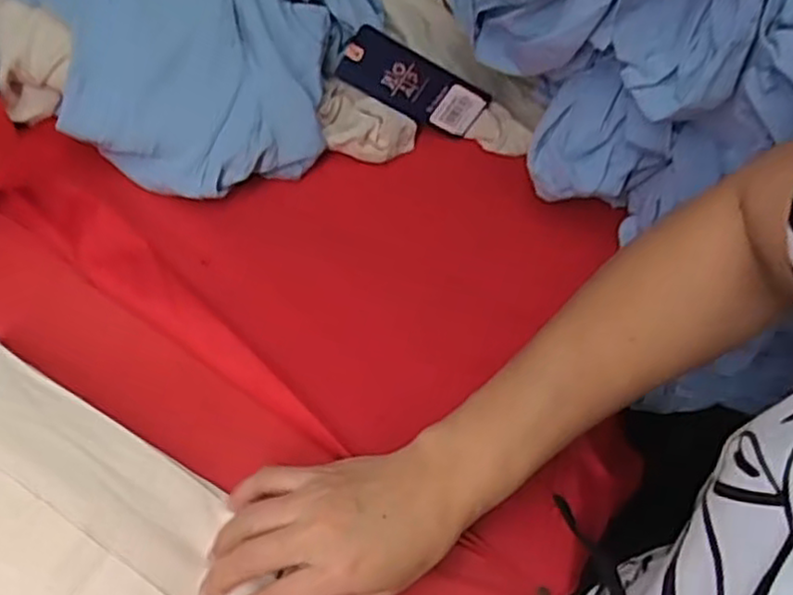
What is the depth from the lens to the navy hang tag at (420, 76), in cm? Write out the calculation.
Opposite edges: (344, 46), (475, 122)
Real size parallel to the image plane ≈ 11.5 cm
Apparent size = sqrt((475 - 344)^2 + (122 - 46)^2) = 151 px
Focal length ≈ 710 px
Depth = focal length * real size / apparent size = 710 * 11.5 / 151 = 54.1 cm
